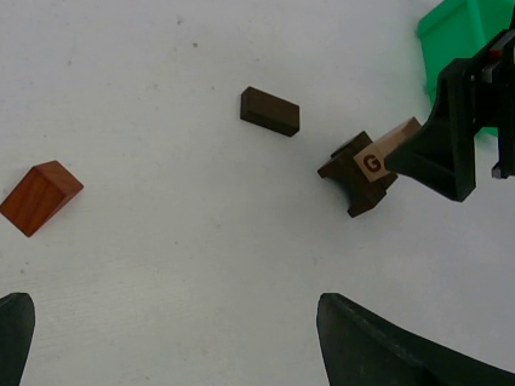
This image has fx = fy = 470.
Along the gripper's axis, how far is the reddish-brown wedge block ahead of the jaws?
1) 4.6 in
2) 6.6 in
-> 2) 6.6 in
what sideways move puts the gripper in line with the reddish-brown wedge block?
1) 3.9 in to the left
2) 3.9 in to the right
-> 1) 3.9 in to the left
